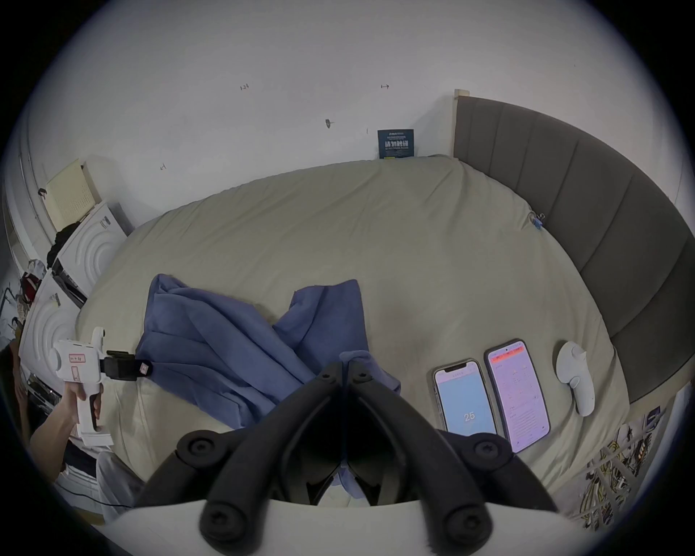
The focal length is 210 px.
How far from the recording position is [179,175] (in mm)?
819

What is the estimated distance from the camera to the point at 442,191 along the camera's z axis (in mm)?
512

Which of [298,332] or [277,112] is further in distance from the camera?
[277,112]

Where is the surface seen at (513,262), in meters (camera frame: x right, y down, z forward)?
(0.330, -0.031, 0.320)

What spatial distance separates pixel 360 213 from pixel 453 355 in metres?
0.375

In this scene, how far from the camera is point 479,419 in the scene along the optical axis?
187mm

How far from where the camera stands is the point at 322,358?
26.2 centimetres

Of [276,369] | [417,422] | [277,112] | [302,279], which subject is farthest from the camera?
[277,112]

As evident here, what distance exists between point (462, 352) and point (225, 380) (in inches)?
13.38

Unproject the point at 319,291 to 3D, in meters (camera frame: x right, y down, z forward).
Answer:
(-0.045, 0.021, 0.330)

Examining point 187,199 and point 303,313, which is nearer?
point 303,313

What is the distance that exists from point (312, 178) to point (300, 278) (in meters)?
0.492

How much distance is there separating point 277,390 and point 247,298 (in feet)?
0.653

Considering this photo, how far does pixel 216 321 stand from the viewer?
0.890ft

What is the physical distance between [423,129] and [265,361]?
3.571 feet

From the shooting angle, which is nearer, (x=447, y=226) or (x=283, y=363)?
(x=283, y=363)

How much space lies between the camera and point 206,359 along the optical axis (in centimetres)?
25.3

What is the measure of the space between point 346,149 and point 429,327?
2.962 feet

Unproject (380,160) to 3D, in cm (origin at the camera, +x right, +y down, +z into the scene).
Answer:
(14.7, -53.1, 82.2)

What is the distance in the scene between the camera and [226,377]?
0.242 meters

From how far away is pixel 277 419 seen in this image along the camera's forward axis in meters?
0.058

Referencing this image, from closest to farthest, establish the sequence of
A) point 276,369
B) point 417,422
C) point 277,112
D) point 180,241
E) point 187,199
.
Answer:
point 417,422, point 276,369, point 180,241, point 277,112, point 187,199

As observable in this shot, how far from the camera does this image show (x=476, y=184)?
51.0cm
